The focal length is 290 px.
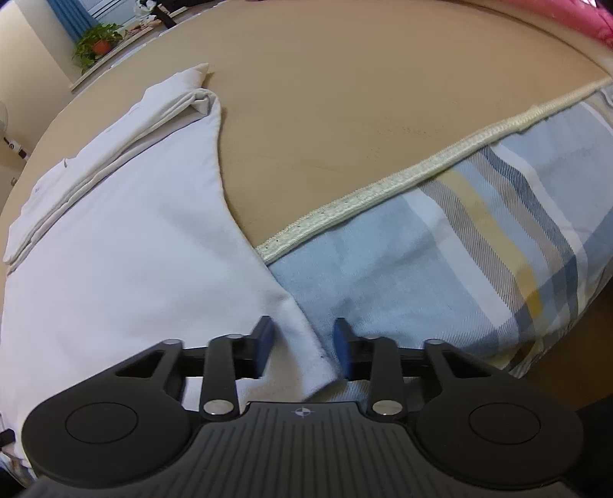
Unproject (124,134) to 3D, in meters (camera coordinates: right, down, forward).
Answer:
(-0.216, -0.144, 0.264)

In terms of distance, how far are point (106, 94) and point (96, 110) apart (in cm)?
10.6

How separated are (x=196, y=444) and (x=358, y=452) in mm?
32

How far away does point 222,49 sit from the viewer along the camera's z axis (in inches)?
14.50

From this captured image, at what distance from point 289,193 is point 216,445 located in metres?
0.17

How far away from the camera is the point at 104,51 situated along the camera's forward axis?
134.9 cm

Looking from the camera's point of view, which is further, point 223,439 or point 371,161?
point 371,161

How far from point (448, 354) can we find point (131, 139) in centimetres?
34.1

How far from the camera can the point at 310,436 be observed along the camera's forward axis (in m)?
0.05

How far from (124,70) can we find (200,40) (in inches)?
16.40

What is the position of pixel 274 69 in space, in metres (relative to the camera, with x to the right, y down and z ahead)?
(-0.039, -0.215, 0.277)

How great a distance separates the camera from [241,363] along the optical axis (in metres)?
0.09

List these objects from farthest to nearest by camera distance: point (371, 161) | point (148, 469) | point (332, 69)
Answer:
point (332, 69) → point (371, 161) → point (148, 469)

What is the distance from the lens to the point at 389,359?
3.21 inches

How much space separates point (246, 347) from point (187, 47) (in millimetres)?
665

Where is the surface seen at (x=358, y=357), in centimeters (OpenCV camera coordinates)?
(1.7, 3.4, 9.4)

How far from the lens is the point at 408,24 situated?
0.936 feet

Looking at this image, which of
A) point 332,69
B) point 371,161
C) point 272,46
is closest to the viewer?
point 371,161

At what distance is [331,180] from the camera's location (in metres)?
0.19

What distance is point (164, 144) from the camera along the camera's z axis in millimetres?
257

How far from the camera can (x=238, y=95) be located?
26.5cm
